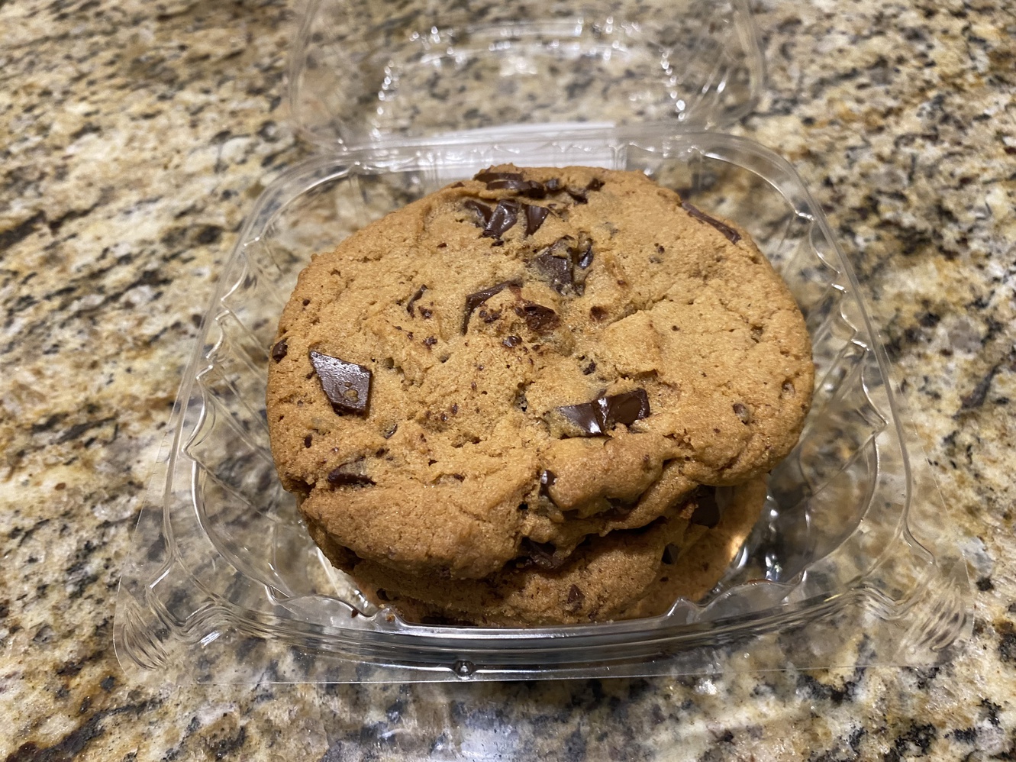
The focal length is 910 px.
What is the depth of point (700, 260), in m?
0.186
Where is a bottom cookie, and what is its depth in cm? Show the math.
Pixel: (586, 572)
Endpoints: (376, 602), (754, 523)
Size in the image = √((754 − 376)² + (602 − 523)²) = 386 px
Physical size ≈ 7.1 cm
Distance from the camera = focal length × physical size ÷ size in the image = 910 × 7.1 ÷ 386 = 16.7 cm
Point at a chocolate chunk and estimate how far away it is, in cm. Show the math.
Pixel: (607, 411)
Endpoints: (566, 420), (648, 403)
Size in the image = √((648 − 566)² + (420 − 403)²) = 84 px
Physical size ≈ 1.5 cm
Distance from the camera = focal length × physical size ÷ size in the image = 910 × 1.5 ÷ 84 = 16.2 cm
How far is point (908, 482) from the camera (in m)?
0.171
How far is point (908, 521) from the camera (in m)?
0.170
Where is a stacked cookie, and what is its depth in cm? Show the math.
Pixel: (536, 397)
Endpoints: (272, 438), (807, 356)
Size in the image = √((807 − 272)² + (438 − 356)²) = 541 px
Physical size ≈ 10.2 cm
Distance from the camera = focal length × physical size ÷ size in the image = 910 × 10.2 ÷ 541 = 17.2 cm
